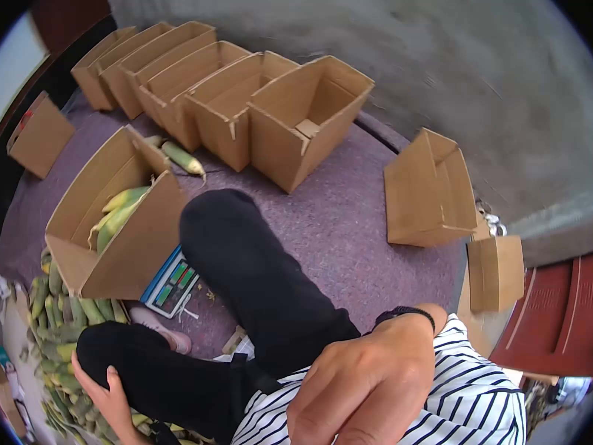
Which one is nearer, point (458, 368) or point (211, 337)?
point (458, 368)

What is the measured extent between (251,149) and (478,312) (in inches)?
47.11

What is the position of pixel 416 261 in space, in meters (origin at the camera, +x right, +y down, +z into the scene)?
(0.475, 0.151, 0.802)

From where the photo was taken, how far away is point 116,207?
449mm

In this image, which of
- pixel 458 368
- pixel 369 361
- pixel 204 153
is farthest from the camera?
pixel 204 153

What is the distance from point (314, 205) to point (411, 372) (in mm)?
738

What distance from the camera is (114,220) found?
384 mm

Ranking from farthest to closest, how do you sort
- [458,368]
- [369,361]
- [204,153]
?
[204,153] > [458,368] > [369,361]

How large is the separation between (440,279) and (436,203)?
334 millimetres

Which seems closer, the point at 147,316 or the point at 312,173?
the point at 147,316

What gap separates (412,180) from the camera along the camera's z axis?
735 millimetres

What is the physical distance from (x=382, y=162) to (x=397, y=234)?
1.057 feet

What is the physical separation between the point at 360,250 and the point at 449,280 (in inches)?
18.12

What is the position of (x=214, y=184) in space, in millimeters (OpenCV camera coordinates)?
(-282, -132, 751)

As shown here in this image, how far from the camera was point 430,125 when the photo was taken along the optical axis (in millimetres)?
742

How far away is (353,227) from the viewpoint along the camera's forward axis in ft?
2.625

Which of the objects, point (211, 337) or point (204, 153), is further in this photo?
point (204, 153)

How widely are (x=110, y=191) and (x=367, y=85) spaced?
0.812 metres

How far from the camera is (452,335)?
0.215 meters

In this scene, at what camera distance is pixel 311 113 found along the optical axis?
0.846 meters

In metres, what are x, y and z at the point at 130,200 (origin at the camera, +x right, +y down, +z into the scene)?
(-0.417, -0.061, 0.460)

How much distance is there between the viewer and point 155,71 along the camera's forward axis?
0.513 m

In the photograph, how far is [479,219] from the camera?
3.106 feet
